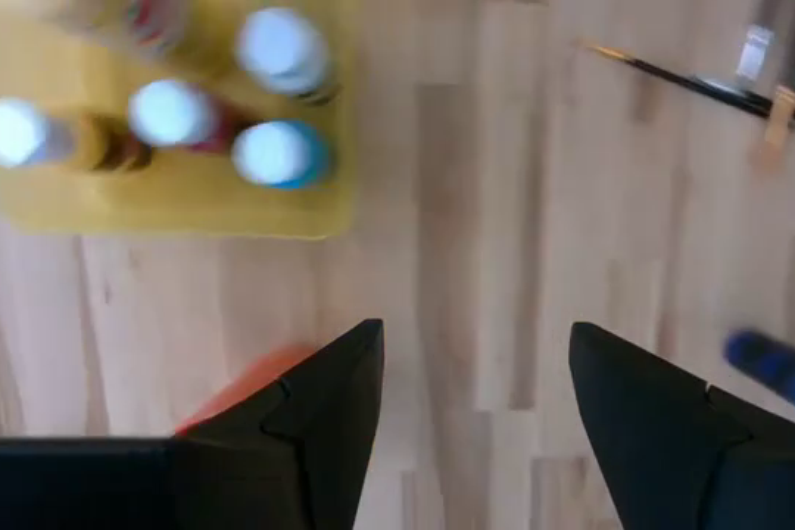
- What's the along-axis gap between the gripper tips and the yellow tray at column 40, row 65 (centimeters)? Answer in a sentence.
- The axial distance from the jaws to the yellow tray at column 40, row 65 is 22.0 cm.
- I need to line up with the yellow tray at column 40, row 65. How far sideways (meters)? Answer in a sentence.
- Laterally, the yellow tray at column 40, row 65 lies away from the gripper tips by 0.256 m left.
